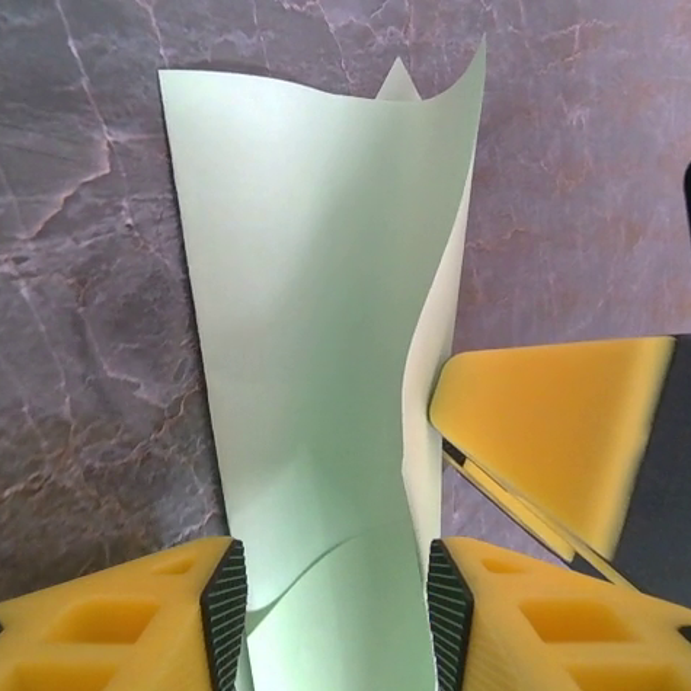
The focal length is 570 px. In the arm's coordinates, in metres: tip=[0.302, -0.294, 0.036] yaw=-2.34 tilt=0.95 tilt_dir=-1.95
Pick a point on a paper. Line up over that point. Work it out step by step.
Paper: at (325, 202)
Spot straight below the gripper: (240, 525)
Error right in the image ≈ 0.026 m
Error up in the image ≈ 0.061 m
Image right, in the arm's axes = (cos(yaw), sin(yaw)) = (cos(-2.34), sin(-2.34)) = (-0.696, -0.718)
Image up, in the arm's axes = (-sin(yaw), cos(yaw)) = (0.718, -0.696)
Move = error right × image right + error up × image up = 0.026 × (-0.696, -0.718) + 0.061 × (0.718, -0.696) = (0.026, -0.061) m
New position = tip + move = (0.302, -0.294) + (0.026, -0.061) = (0.328, -0.355) m
Distance to move = √(0.026² + (-0.061)²) = 0.066 m
Lined up before the move (within 0.02 m)? 0.066 ≥ 0.02, so no
